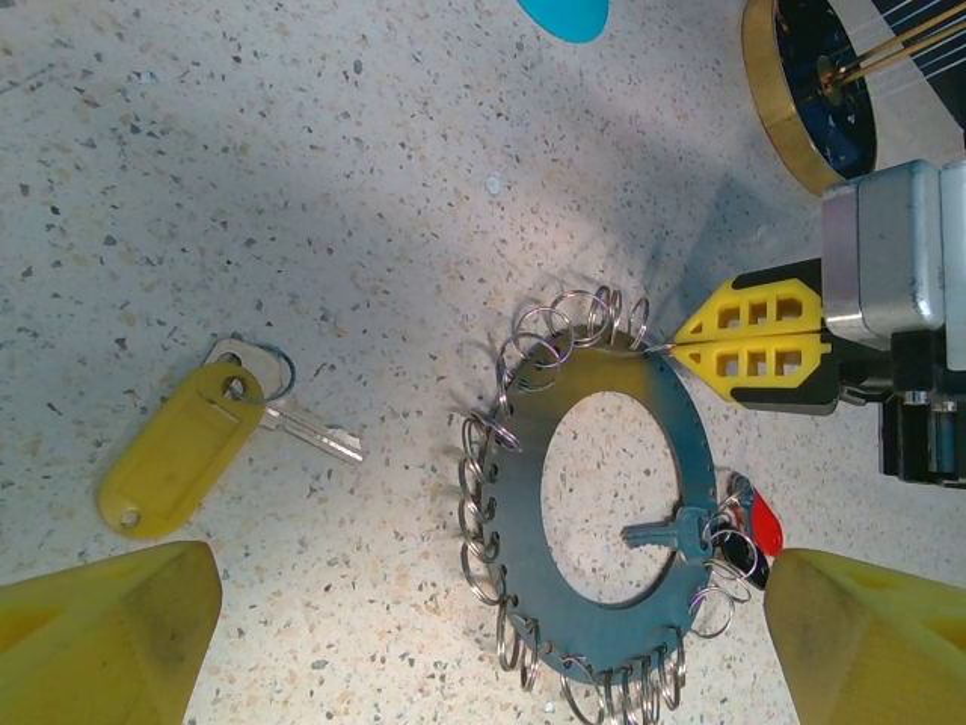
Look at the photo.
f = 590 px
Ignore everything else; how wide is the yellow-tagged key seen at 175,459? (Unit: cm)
2.1 cm wide.

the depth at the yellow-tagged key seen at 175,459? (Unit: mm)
Its depth is about 146 mm.

